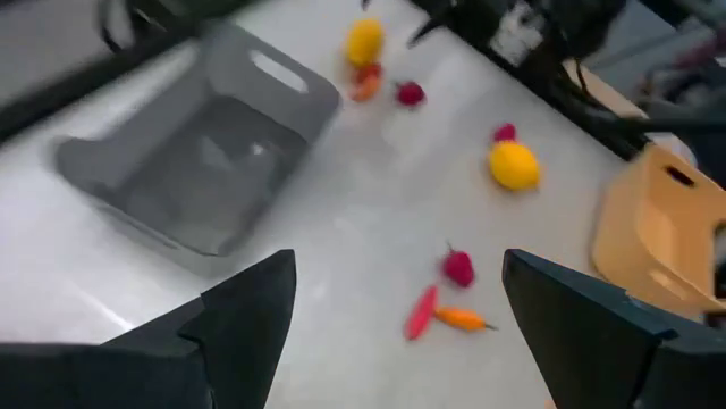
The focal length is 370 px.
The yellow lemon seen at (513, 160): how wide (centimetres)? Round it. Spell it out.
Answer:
Six centimetres.
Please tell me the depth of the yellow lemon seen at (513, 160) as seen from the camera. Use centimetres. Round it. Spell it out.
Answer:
Forty-five centimetres.
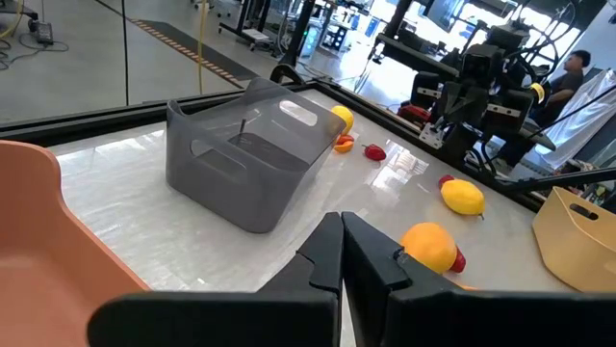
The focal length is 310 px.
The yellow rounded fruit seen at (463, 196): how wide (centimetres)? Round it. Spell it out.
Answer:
Six centimetres.
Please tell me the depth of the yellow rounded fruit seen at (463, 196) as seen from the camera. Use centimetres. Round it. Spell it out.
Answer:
Forty-nine centimetres.
